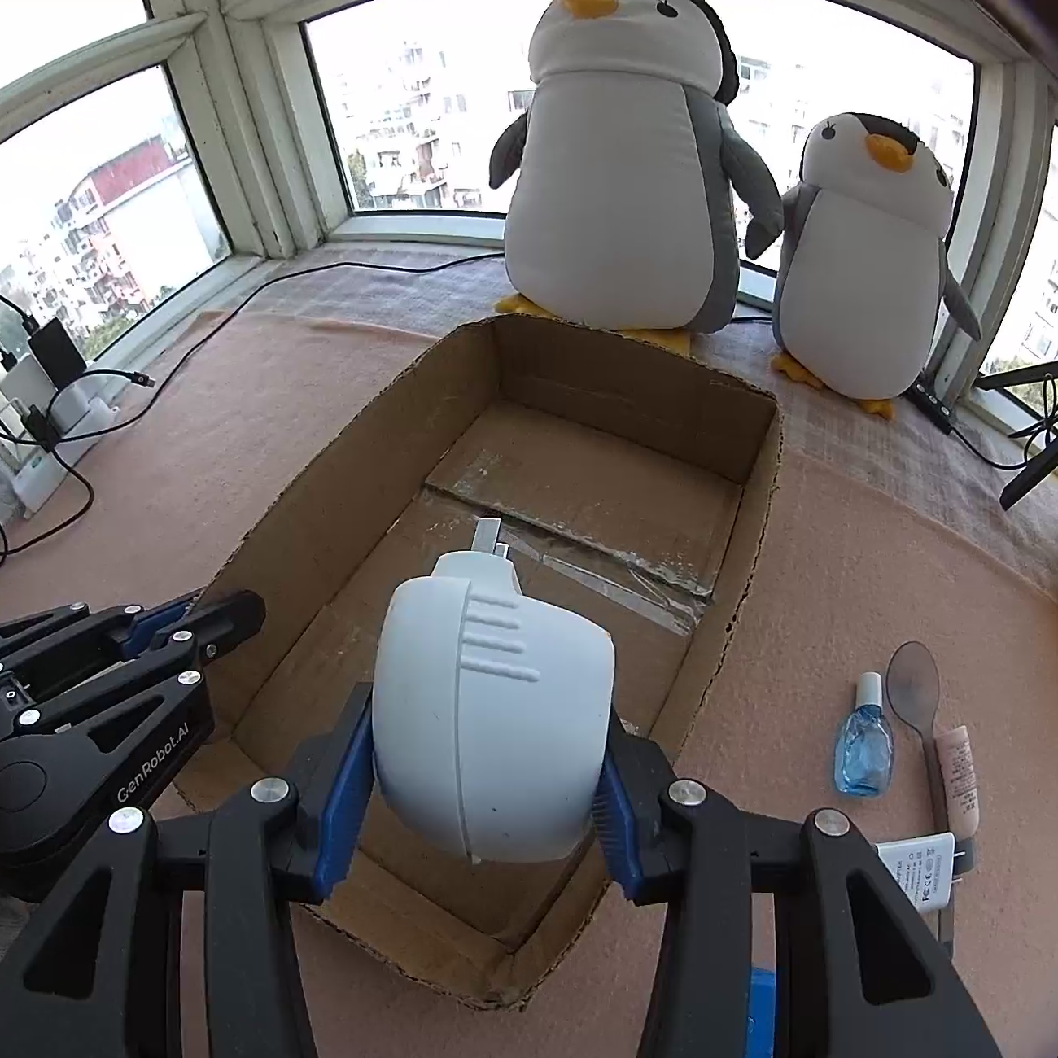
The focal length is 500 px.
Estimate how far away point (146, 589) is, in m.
0.258
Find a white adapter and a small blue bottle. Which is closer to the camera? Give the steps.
White adapter: pixel (490, 706), depth: about 8.8 cm
Small blue bottle: pixel (865, 744), depth: about 15.4 cm
Compare the depths: 8.8 < 15.4
Closer to the camera: white adapter
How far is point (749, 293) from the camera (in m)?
0.333
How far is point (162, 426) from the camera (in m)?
0.348
